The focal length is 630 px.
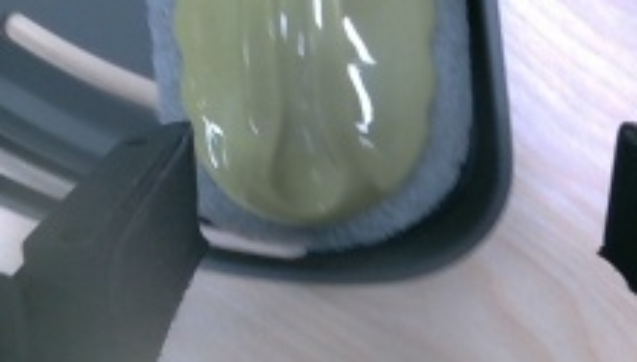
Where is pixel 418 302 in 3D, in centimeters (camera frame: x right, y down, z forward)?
(3.1, 3.7, 19.7)

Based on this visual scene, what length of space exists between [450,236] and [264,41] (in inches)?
2.55

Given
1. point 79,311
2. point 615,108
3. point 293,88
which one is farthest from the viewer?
point 615,108

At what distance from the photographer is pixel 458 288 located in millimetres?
195

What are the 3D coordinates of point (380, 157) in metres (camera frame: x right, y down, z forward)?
(0.015, -0.006, 0.149)

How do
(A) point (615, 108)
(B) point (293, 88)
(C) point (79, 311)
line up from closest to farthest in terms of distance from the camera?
(C) point (79, 311) < (B) point (293, 88) < (A) point (615, 108)

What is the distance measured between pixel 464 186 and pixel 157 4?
0.090 m

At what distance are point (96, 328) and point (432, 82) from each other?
0.336 ft

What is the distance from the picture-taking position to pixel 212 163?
15.3cm

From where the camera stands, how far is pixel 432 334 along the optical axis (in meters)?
0.199

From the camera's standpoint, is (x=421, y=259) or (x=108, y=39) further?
(x=108, y=39)

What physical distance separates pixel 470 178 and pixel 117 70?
106mm

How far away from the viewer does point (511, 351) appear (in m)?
0.198

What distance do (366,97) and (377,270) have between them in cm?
4.5

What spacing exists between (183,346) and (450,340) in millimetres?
83

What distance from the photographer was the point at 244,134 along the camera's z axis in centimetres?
14.5

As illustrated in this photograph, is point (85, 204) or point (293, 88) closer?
point (85, 204)

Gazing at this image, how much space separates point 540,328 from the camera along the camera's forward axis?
19.6 cm

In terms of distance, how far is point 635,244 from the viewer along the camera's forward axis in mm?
94

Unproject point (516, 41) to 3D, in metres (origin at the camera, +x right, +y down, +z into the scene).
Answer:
(0.058, -0.040, 0.178)

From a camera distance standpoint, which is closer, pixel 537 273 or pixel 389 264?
pixel 389 264

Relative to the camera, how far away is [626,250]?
9.7 centimetres

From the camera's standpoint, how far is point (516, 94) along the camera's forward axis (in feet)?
0.594
